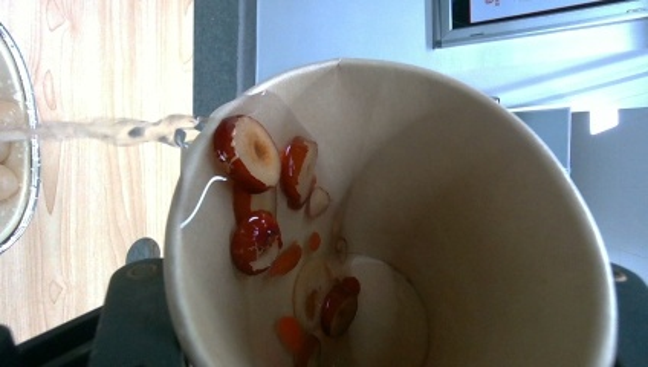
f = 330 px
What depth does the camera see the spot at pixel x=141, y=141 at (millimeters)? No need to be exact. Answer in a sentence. From where the picture was taken, the spot at pixel x=141, y=141 is about 399 millimeters away.
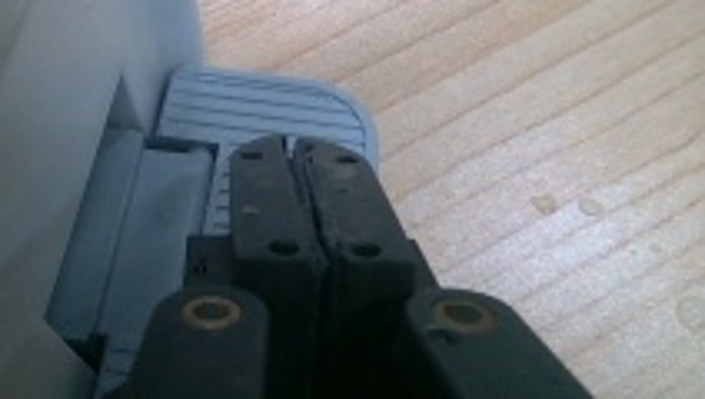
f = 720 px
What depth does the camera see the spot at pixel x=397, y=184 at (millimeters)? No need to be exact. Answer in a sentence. From where the picture was taken, the spot at pixel x=397, y=184 is about 135 millimeters away.
